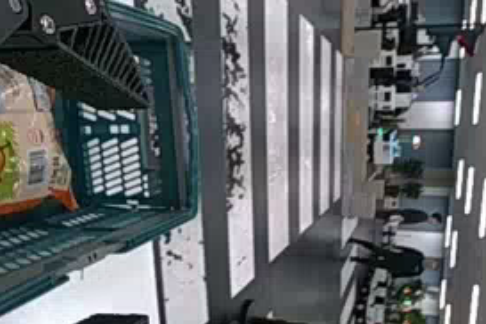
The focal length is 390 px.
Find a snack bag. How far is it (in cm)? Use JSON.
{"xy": [18, 168], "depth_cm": 32.3}
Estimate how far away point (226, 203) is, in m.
2.520
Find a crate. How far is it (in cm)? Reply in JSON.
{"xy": [130, 148], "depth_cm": 43.7}
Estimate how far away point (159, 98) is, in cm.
40.8
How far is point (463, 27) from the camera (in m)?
5.537
